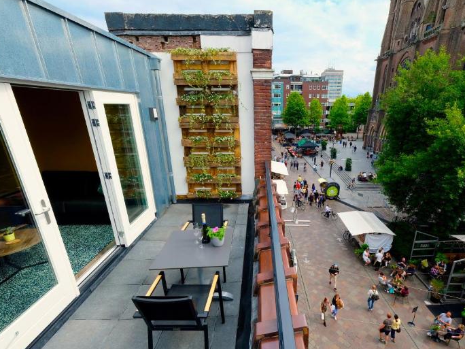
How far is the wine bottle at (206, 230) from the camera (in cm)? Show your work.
Endpoints: (204, 212), (204, 244)
Real size ≈ 38.0 cm
Size in pixels = 244 - 212 = 32 px
Focal length ≈ 240 px
Depth = focal length * real size / size in pixels = 240 * 38.0 / 32 = 285.0 cm
